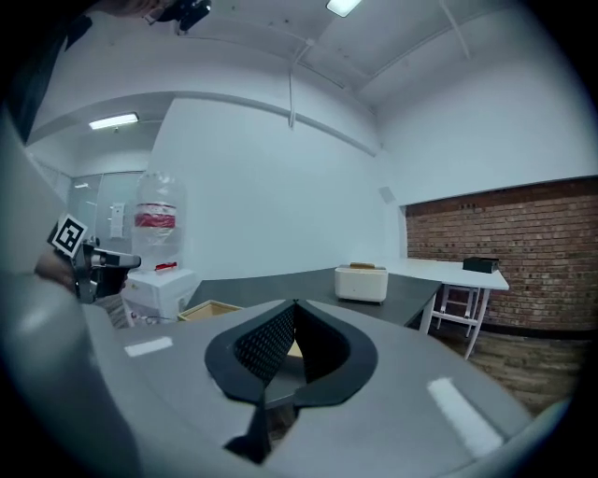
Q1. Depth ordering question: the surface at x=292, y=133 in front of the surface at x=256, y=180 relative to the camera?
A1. No

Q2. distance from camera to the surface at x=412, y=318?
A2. Roughly 34cm

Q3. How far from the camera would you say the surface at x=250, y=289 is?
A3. Roughly 65cm

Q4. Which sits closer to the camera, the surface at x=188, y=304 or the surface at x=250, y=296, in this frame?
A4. The surface at x=188, y=304

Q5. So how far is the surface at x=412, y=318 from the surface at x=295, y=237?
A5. Roughly 83cm

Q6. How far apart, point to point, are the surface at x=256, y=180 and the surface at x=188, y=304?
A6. Roughly 81cm

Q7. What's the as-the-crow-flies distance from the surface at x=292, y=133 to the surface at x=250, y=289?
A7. Roughly 122cm

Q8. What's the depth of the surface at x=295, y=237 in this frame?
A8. Roughly 103cm

